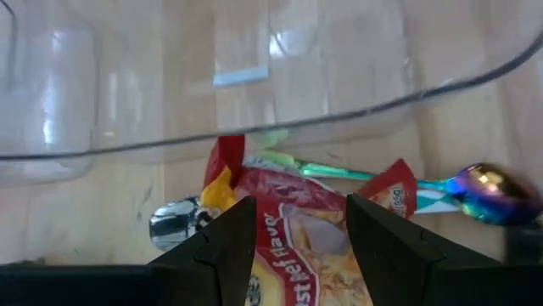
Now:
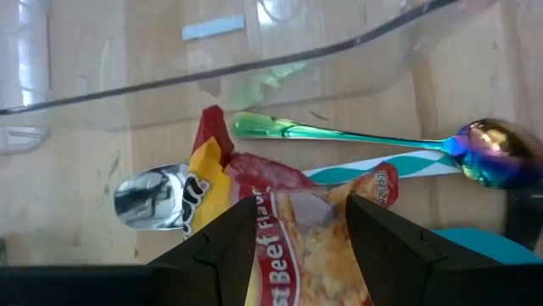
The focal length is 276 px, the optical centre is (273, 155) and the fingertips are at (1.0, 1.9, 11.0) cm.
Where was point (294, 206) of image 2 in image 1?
[309, 237]
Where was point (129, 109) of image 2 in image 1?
[163, 150]
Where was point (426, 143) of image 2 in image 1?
[429, 183]
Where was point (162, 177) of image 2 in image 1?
[194, 205]
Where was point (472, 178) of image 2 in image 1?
[471, 215]
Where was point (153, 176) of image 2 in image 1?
[186, 204]
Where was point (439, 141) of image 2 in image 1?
[441, 182]
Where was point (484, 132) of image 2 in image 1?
[482, 173]
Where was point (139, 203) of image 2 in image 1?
[173, 228]
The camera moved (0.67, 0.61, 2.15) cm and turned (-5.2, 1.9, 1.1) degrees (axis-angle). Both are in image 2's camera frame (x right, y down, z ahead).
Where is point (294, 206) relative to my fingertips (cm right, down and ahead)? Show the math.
Match in image 1: (309, 237)
Lens distortion: small
Corrected for the turn = (309, 237) rotated by (5.2, -1.9, -1.1) degrees = (300, 210)
Shift in x = 300 - 294 = 6 px, too small to triangulate
Depth: about 10.5 cm
Right of the camera = (x - centre x) * depth / focal length = (294 - 273) * 10.5 / 276 = 0.8 cm
Down from the camera = (y - centre y) * depth / focal length = (206 - 155) * 10.5 / 276 = 1.9 cm
From the fingertips = (right, down, depth) - fingertips = (0.8, 1.9, 10.5) - (1.0, 1.9, 11.0) = (-0.2, 0.0, -0.5) cm
Between the fingers? yes
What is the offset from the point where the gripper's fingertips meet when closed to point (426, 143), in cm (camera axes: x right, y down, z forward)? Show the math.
Match in image 1: (429, 183)
Lens distortion: small
Corrected for the turn = (429, 183) rotated by (5.2, -1.9, -1.1) degrees = (417, 155)
Shift in y = 155 - 143 = 12 px
Pixels from centre = 155 - 155 = 0 px
Depth = (focal length * move down - pixels from centre * move ahead) / shift = (276 * 0.61 - 0 * 2.15) / 12 = (168.36 - 0) / 12 = 168.36 / 12 = 14.0 cm
Right of the camera = (x - centre x) * depth / focal length = (426 - 273) * 14.0 / 276 = 7.8 cm
Down from the camera = (y - centre y) * depth / focal length = (143 - 155) * 14.0 / 276 = -0.6 cm
From the fingertips = (right, down, depth) - fingertips = (7.8, -0.6, 14.0) - (1.0, 1.9, 11.0) = (6.8, -2.5, 3.0) cm
Between the fingers? no
